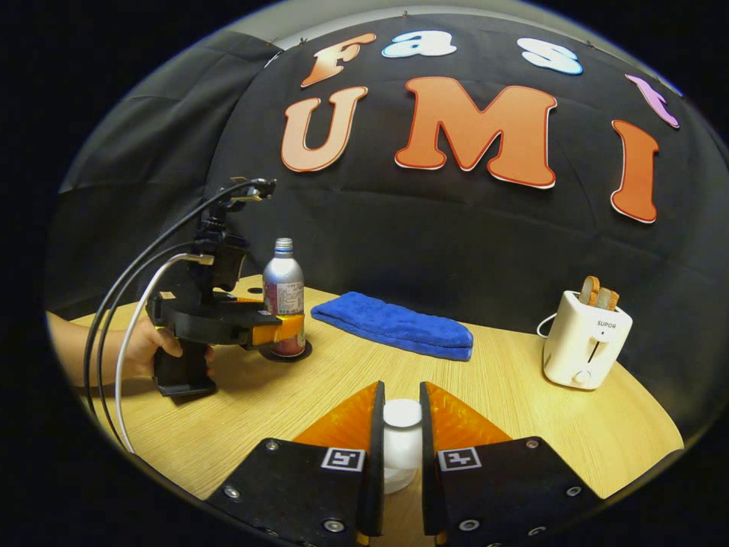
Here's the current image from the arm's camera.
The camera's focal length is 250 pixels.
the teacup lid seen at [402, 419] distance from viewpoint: 10 cm.
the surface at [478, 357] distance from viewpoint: 41 cm.
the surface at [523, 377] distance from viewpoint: 32 cm.
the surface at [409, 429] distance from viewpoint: 10 cm.
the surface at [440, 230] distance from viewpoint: 50 cm.
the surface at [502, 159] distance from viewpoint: 39 cm.
